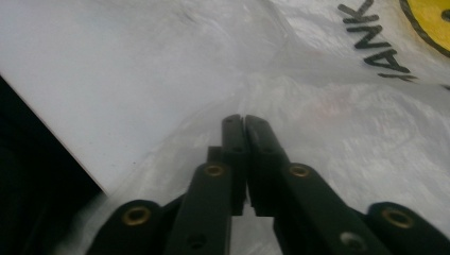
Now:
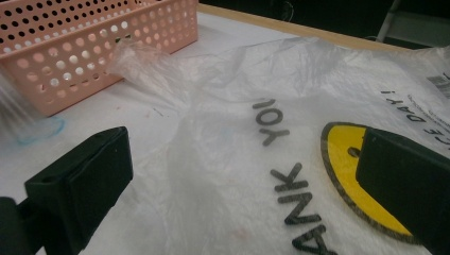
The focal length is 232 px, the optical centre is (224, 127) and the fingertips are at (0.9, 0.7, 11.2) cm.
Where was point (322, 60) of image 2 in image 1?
out of view
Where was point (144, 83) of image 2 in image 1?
out of view
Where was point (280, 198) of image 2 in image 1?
[349, 28]
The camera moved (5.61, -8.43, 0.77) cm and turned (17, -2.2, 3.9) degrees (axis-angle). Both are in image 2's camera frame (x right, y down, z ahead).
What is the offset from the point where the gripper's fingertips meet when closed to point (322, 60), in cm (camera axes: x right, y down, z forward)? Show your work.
Match in image 1: out of view, so can't triangulate
Estimated depth ≈ 30.3 cm
Right of the camera ≈ 12.9 cm
Down from the camera ≈ -8.9 cm
Offset = (right, down, depth) - fingertips = (12.9, -8.9, 30.3) - (0.9, 0.7, 11.2) = (12.0, -9.6, 19.1) cm
Would the fingertips close on that exact spot? no
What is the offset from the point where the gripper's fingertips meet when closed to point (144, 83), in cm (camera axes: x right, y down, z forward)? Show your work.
Match in image 1: out of view, so can't triangulate
Estimated depth ≈ 30.0 cm
Right of the camera = (x - centre x) · depth / focal length = (144 - 224) · 30.0 / 232 = -10.3 cm
Down from the camera = (y - centre y) · depth / focal length = (83 - 127) · 30.0 / 232 = -5.7 cm
Offset = (right, down, depth) - fingertips = (-10.3, -5.7, 30.0) - (0.9, 0.7, 11.2) = (-11.2, -6.4, 18.8) cm
Would the fingertips close on that exact spot? no
